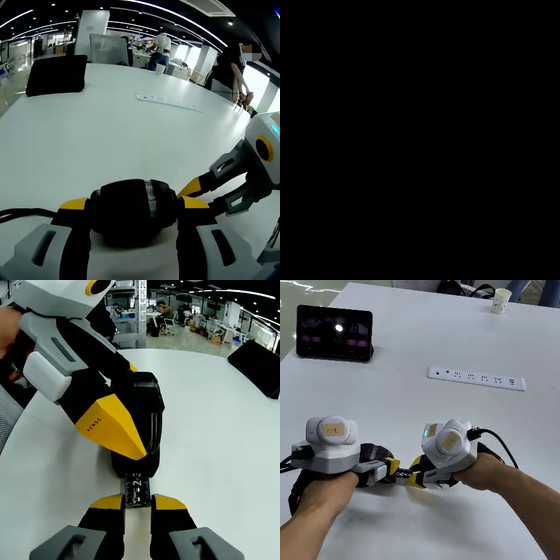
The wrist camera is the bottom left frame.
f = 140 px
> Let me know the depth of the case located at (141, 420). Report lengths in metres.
0.115
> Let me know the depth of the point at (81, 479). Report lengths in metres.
0.141
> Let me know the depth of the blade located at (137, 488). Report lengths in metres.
0.113
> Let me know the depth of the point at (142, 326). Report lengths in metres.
0.819
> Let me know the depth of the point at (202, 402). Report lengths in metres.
0.241
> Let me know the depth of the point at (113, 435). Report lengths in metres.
0.084
